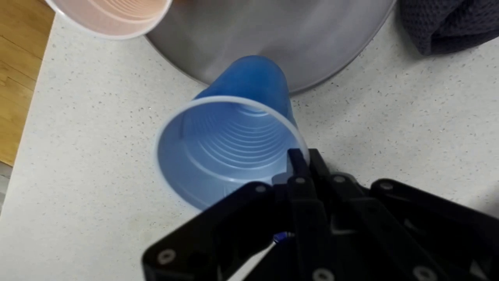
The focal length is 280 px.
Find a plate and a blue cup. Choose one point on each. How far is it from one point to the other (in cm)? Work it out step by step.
Plate: pixel (327, 35), depth ~ 28.6 cm
Blue cup: pixel (233, 132), depth ~ 23.3 cm
Difference across the image ~ 13.4 cm
Depth difference = 28.6 - 23.3 = 5.3 cm
Total distance = sqrt(difference across the image**2 + depth difference**2) = sqrt(13.4**2 + 5.3**2) = 14.4 cm
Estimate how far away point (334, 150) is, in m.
0.357
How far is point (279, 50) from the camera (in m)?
0.298
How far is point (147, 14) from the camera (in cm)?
22.9
